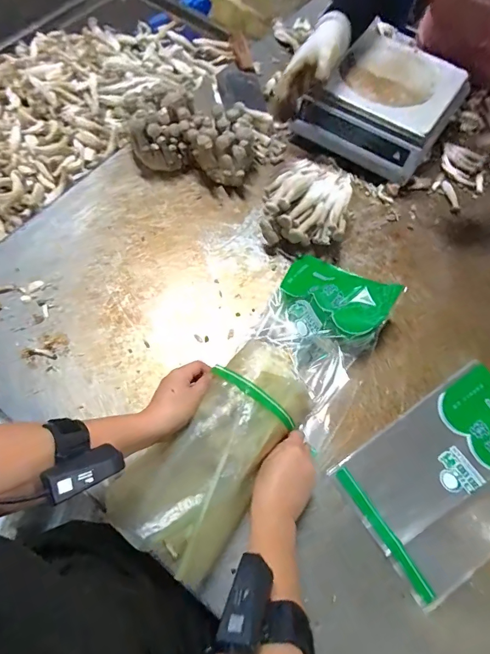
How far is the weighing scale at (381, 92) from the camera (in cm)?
74.1
